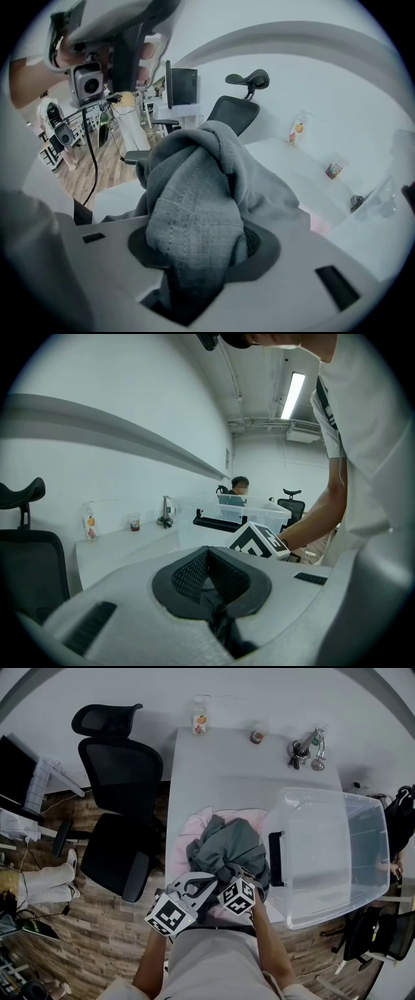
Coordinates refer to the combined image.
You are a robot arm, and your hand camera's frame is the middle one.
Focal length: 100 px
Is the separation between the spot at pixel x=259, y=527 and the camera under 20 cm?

Yes

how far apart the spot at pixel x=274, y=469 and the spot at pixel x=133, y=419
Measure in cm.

Approx. 349.6 cm

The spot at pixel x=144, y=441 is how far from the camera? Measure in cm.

Approx. 67.7 cm

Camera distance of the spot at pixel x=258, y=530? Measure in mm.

Approx. 123 mm

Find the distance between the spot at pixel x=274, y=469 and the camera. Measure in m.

Approx. 2.714 m

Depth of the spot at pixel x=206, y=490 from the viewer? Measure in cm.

Approx. 192.4 cm

